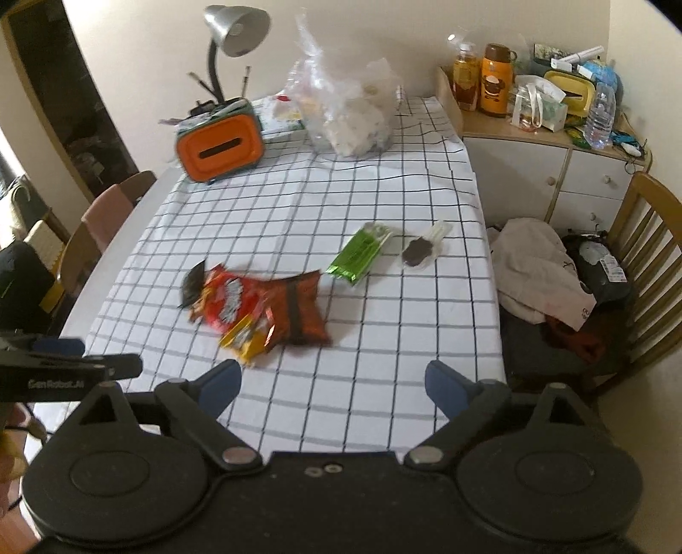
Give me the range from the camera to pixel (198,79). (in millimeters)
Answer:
530 millimeters
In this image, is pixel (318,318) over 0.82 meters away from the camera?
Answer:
No
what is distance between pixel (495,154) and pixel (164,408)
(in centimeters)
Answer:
77.7 centimeters
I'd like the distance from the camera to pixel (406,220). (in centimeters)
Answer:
49.3 centimeters
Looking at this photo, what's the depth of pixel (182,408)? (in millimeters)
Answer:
72 millimeters
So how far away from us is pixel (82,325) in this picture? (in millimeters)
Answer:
483 millimeters
